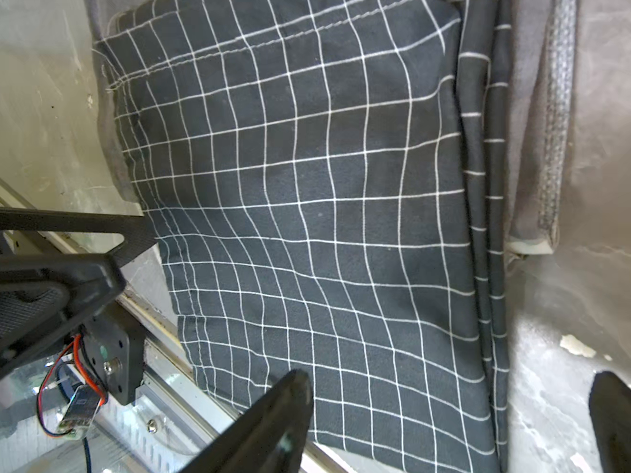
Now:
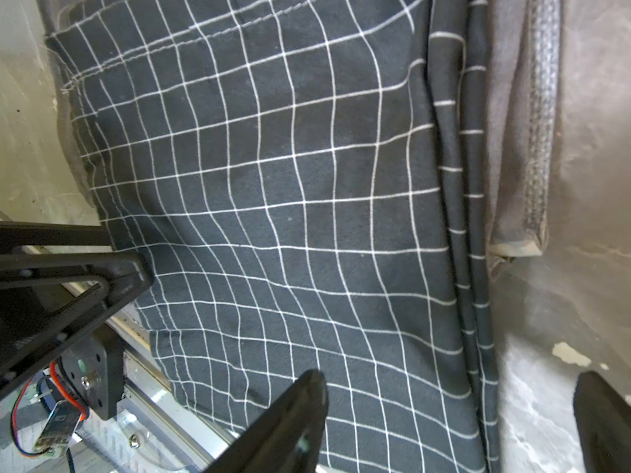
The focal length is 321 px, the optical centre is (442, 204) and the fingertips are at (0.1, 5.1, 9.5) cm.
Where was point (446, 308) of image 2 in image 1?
[466, 299]
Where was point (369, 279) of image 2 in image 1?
[393, 271]
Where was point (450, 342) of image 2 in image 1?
[468, 330]
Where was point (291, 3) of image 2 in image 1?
[332, 20]
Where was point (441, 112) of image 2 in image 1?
[468, 122]
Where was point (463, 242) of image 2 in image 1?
[483, 238]
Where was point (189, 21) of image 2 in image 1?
[237, 33]
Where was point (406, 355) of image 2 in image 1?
[424, 342]
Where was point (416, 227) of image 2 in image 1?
[441, 224]
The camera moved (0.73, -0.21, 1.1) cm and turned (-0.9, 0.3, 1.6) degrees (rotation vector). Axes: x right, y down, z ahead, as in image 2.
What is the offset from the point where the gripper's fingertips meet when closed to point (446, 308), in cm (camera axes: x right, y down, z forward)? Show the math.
Same point in image 1: (466, 299)
Lens distortion: small
Without the rotation = (466, 299) rotated by (0.9, -0.3, -1.6) degrees = (467, 293)
Shift in x = 467 − 446 = 21 px
Pixels from centre = 467 − 442 = 25 px
Depth = (focal length × move right − pixels from centre × move ahead) ÷ shift = (321 × 0.73 − 25 × 1.1) ÷ 21 = (234.33 − 27.5) ÷ 21 = 206.83 ÷ 21 = 9.8 cm
Right of the camera ≈ 0.1 cm
Down from the camera ≈ 3.0 cm
From the fingertips = (right, down, depth) − fingertips = (0.1, 3.0, 9.8) − (0.1, 5.1, 9.5) = (0.0, -2.1, 0.3) cm
Would the fingertips close on that exact spot? maybe
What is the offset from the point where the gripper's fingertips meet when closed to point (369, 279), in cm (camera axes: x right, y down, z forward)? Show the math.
Same point in image 1: (393, 271)
Lens distortion: small
Without the rotation = (393, 271) rotated by (0.9, -0.3, -1.6) degrees = (393, 267)
Shift in x = 393 − 369 = 24 px
Pixels from centre = 393 − 442 = -49 px
Depth = (focal length × move right − pixels from centre × move ahead) ÷ shift = (321 × 0.73 − (-49) × 1.1) ÷ 24 = (234.33 − (-53.9)) ÷ 24 = 288.23 ÷ 24 = 12.0 cm
Right of the camera ≈ -2.7 cm
Down from the camera ≈ 2.6 cm
From the fingertips = (right, down, depth) − fingertips = (-2.7, 2.6, 12.0) − (0.1, 5.1, 9.5) = (-2.8, -2.5, 2.5) cm
Would the fingertips close on that exact spot? no
